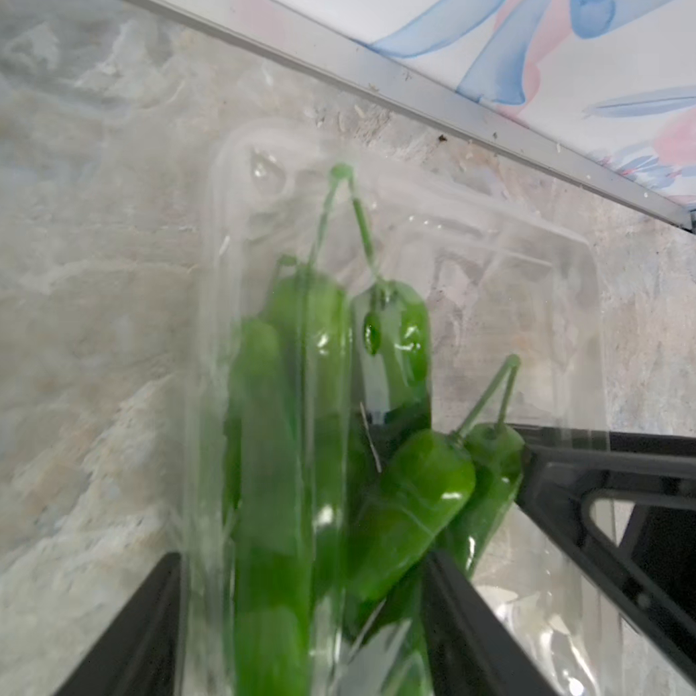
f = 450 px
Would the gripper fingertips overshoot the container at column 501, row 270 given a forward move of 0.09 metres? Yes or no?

no

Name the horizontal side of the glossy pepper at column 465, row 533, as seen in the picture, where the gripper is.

left

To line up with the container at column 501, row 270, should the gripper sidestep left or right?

right

